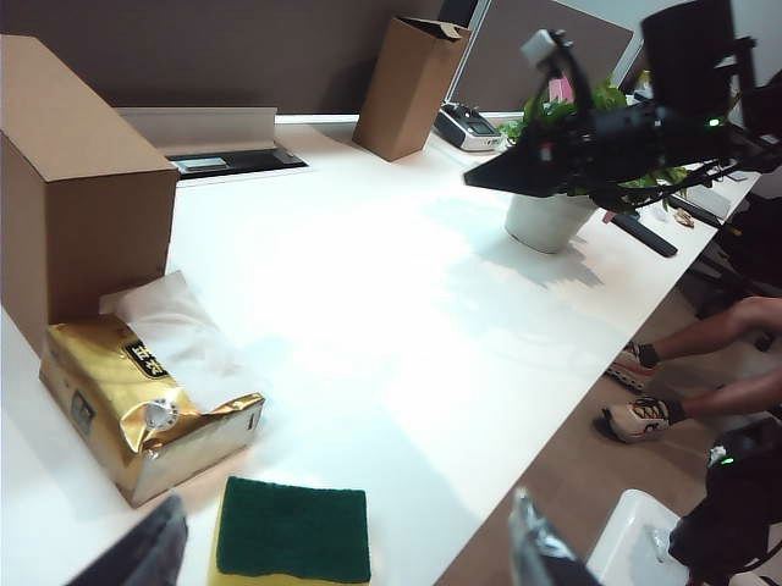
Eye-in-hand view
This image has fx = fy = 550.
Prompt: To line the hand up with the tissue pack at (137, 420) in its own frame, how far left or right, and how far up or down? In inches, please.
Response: You'd move 6.6 in left and 6.7 in down.

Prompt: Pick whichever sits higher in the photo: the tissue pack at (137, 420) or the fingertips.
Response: The tissue pack at (137, 420) is higher in the photo.

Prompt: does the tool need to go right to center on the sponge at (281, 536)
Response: No.

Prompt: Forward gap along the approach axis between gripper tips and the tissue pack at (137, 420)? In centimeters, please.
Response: I'd say 21.5 cm.

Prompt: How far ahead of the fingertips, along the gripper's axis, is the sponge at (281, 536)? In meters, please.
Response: 0.181 m ahead.

